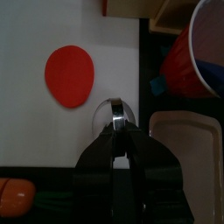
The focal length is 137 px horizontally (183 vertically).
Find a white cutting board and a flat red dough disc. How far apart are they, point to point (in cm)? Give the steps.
White cutting board: at (36, 131), depth ≈ 21.3 cm
Flat red dough disc: at (69, 76), depth ≈ 21.8 cm
Gap in the image plane ≈ 8.3 cm
Depth gap = 21.8 − 21.3 = 0.5 cm
Distance = √(gap in the image plane² + depth gap²) = √(8.3² + 0.5²) = 8.3 cm
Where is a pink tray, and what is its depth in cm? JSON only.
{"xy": [187, 144], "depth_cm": 24.0}
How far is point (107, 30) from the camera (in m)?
0.24
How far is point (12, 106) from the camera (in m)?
0.21
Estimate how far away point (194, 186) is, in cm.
23.3
